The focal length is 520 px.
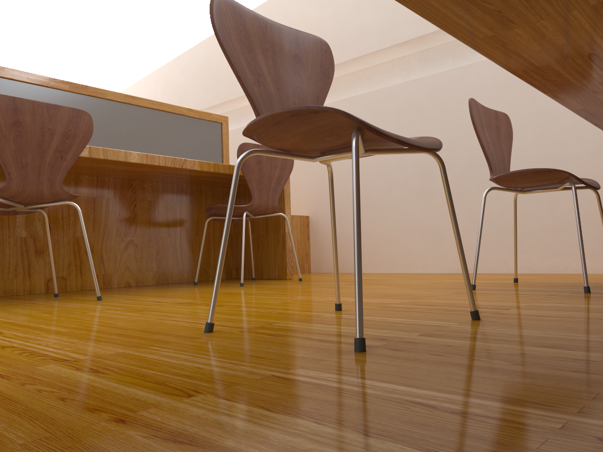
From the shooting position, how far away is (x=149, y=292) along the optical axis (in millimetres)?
2236

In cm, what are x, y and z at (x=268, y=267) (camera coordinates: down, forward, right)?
(24, 301, -19)

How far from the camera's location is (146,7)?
18.3ft

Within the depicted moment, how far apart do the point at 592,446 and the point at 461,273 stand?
2732mm

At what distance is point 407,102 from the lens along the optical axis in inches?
129

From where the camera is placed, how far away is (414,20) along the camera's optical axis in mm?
3268

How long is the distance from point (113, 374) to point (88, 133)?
1430 mm

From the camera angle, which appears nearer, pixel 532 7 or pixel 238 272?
pixel 532 7

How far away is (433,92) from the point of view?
3.17 metres

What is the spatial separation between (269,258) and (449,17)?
2.19m

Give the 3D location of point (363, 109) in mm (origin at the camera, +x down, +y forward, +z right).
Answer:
(-788, 3520, 415)

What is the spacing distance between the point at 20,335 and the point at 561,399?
39.0 inches

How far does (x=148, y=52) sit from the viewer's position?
18.2 feet

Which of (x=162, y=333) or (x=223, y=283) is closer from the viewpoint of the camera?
(x=162, y=333)

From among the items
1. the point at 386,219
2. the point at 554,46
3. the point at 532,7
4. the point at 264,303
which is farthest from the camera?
the point at 386,219

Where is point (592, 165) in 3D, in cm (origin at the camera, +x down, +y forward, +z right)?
(-30, 258, 144)

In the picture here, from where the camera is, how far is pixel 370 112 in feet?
11.4

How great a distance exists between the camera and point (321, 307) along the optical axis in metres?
1.40

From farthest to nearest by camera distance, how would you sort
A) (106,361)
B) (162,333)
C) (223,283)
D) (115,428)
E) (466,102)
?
(466,102) > (223,283) > (162,333) > (106,361) > (115,428)

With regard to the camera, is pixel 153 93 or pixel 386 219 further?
pixel 153 93

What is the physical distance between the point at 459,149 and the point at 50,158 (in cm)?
219

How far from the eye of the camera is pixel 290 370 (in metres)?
0.66

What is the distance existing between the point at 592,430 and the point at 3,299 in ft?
7.10
